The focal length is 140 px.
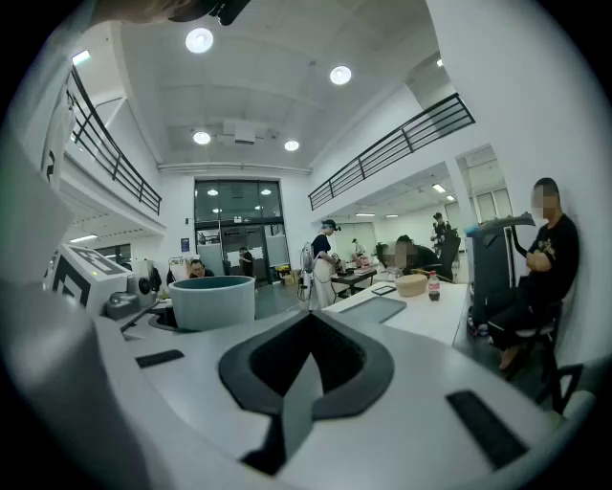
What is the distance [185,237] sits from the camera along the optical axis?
13.473ft

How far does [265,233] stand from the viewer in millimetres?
5789

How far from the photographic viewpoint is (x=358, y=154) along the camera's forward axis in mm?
3965

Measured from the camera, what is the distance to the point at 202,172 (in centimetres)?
451.0

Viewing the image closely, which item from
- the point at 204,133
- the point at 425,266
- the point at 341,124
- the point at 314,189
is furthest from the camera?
the point at 314,189

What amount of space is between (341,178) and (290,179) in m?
2.60

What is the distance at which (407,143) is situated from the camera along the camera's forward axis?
8.393ft

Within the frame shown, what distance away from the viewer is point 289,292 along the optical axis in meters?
4.30

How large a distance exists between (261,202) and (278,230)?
140.0cm

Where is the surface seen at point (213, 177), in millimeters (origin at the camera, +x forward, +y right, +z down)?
(4815, -3816, -2563)

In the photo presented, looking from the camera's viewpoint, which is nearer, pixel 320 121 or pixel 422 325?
pixel 422 325

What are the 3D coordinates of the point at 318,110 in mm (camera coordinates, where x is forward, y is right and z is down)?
(3657, 274, -4200)

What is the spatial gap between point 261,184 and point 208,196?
2.26 metres

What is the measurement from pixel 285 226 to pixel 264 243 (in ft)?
3.70

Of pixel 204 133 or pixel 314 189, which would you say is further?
pixel 314 189

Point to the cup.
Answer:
(213, 298)

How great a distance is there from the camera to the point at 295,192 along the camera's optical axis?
6305 millimetres

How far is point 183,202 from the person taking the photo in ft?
13.60
